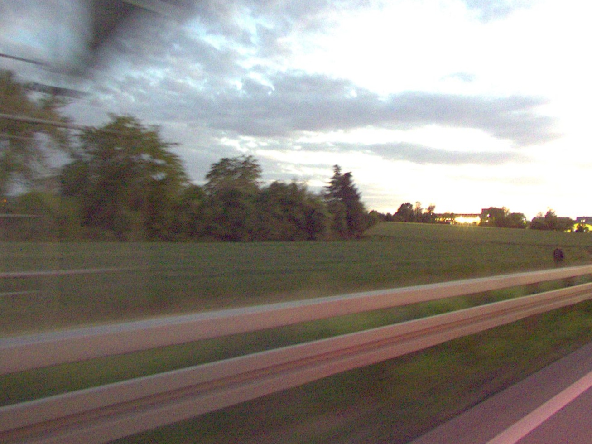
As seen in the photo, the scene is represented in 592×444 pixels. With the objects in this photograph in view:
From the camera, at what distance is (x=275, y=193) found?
47.9 m

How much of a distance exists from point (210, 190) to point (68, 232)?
28.1 m

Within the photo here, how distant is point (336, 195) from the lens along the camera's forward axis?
6076cm

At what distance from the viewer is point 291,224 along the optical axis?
160 feet

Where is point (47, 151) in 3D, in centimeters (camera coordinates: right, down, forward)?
(-2536, -697, 4435)

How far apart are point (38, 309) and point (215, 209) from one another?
3220 cm

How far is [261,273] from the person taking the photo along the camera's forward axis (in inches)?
660

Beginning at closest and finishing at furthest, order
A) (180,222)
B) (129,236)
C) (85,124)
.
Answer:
(85,124) < (129,236) < (180,222)

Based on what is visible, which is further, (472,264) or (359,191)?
(359,191)

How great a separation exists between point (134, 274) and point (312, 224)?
3835 centimetres

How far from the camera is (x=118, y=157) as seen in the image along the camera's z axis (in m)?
36.0

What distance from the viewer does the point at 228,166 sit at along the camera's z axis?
66874mm

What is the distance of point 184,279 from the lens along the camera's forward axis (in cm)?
1353

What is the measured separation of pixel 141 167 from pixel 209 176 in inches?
1096

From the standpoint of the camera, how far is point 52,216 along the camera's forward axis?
102 feet

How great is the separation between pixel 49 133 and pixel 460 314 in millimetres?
42561

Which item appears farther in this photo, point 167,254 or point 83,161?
point 83,161

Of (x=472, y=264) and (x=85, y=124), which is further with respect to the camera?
(x=472, y=264)

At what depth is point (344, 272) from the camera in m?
19.0

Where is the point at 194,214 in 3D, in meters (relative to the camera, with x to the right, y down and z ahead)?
(-9.46, -0.69, 41.03)

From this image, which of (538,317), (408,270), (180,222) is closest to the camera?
(538,317)

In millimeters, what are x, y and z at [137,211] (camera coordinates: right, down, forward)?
(-14624, -917, 40393)

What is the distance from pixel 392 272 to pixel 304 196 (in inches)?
1211
